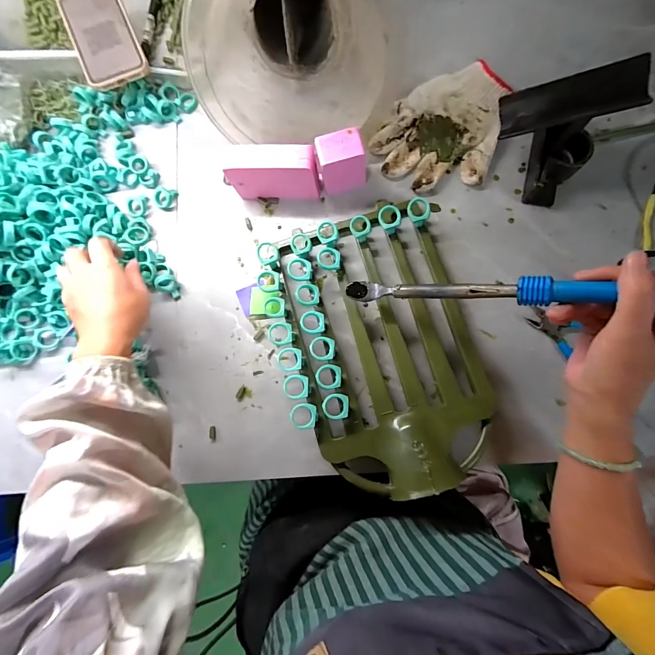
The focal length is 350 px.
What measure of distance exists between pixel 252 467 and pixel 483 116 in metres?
0.55

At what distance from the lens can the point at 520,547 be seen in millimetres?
491

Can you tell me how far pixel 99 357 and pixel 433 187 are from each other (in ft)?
1.40

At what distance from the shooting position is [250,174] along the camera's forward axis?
17.06 inches

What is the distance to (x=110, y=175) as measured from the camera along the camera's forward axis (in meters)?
0.50

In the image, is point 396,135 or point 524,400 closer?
point 524,400

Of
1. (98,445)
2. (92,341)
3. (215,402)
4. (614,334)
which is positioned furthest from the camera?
(215,402)

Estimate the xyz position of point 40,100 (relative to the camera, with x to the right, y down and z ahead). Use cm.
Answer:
(-40.3, -31.8, 51.1)

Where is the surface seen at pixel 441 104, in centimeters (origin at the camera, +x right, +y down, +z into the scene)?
(15.4, -30.0, 46.9)

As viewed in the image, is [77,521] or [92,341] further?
[92,341]

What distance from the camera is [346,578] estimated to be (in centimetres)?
34.4

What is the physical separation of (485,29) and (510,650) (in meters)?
0.72

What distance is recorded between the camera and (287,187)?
1.471 feet

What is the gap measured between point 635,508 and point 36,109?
86.6 centimetres

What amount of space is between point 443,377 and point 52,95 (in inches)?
26.46

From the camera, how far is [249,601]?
403 millimetres

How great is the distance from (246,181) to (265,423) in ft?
0.99

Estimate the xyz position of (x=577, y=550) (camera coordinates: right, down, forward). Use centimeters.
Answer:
(24.3, 21.7, 32.4)

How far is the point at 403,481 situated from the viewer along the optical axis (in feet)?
1.14

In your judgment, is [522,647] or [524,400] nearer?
[522,647]

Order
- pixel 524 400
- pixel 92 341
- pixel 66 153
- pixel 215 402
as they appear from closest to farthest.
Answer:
pixel 92 341 < pixel 524 400 < pixel 215 402 < pixel 66 153

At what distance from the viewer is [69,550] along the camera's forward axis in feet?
0.89

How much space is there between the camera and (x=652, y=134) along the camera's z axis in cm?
44.3
